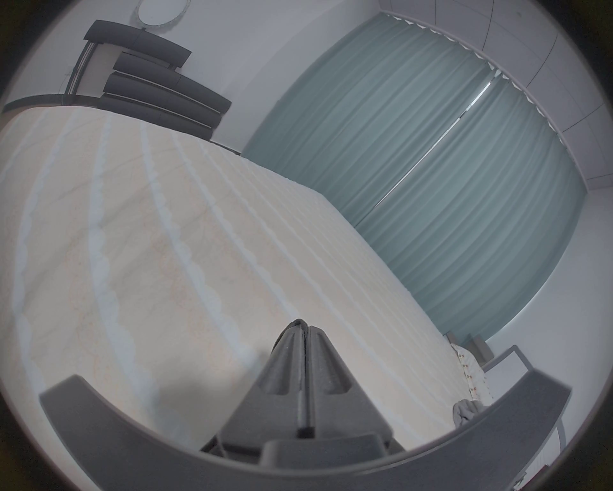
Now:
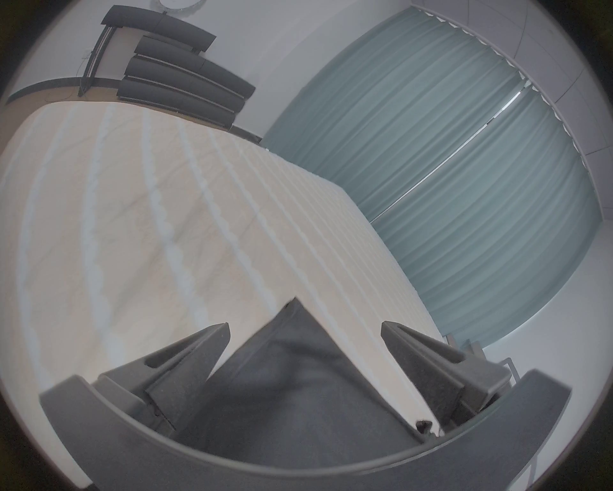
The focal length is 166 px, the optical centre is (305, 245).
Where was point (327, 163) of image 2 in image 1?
[307, 172]
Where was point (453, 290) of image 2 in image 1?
[448, 286]
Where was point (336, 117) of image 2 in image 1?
[312, 126]
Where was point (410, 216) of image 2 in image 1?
[395, 216]
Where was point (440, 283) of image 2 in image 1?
[433, 280]
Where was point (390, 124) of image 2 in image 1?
[367, 128]
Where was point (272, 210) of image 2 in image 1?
[232, 204]
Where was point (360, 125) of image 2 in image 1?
[337, 131]
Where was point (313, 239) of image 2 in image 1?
[284, 235]
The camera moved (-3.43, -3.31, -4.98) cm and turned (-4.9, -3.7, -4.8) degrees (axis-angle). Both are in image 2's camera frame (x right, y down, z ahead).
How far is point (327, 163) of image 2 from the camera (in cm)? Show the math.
Same point in image 1: (307, 172)
Lens distortion: small
Corrected for the turn = (307, 172) rotated by (4.9, 3.7, 4.8) degrees = (325, 155)
Parallax in y = 155 − 163 = -8 px, too small to triangulate
Depth ≈ 147.9 cm
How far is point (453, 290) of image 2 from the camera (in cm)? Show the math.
Same point in image 1: (448, 286)
Lens distortion: too large to triangulate
Depth ≈ 108.6 cm
